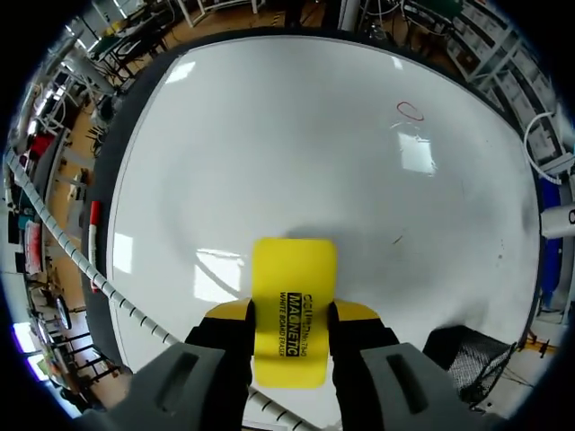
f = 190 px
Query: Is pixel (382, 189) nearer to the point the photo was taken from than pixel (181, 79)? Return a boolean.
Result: True
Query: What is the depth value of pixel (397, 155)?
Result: Approximately 16.6 cm.
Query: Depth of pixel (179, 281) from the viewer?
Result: Approximately 15.6 cm.
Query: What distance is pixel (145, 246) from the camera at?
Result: Approximately 16.1 cm.
